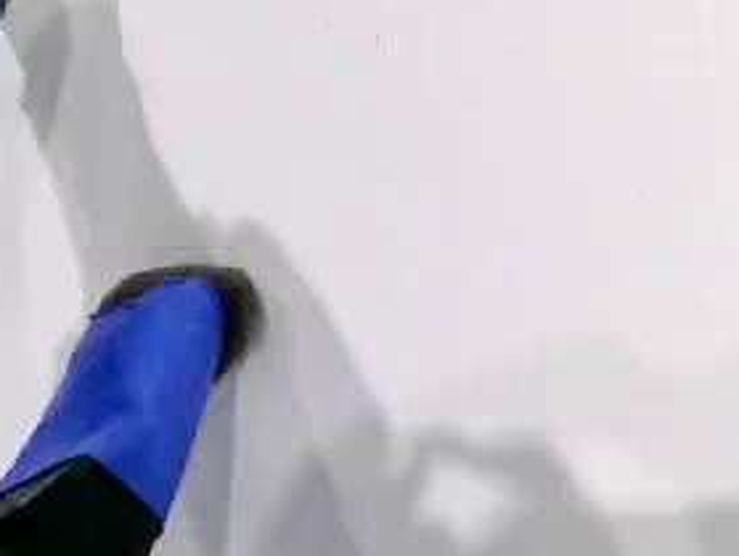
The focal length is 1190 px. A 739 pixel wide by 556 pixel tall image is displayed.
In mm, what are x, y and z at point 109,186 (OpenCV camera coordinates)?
(-34, -12, 155)

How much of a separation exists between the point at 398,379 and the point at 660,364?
0.03 metres

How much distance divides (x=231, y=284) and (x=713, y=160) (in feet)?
0.20

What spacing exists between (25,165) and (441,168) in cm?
6.5

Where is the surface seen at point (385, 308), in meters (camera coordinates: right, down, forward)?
(0.002, 0.003, 0.137)

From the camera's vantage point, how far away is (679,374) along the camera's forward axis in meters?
0.12

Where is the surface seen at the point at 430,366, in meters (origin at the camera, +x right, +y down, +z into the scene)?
(0.007, 0.010, 0.136)

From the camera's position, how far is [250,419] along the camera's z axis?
0.496ft

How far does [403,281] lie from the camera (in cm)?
13.5

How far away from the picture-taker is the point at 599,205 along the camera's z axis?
4.80 inches

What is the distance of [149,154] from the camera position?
0.492ft

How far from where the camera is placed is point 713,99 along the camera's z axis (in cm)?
11.4

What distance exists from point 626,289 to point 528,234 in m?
0.01

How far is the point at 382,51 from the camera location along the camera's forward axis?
0.426 feet

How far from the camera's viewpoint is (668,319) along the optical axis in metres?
0.12

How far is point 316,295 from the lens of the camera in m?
0.14
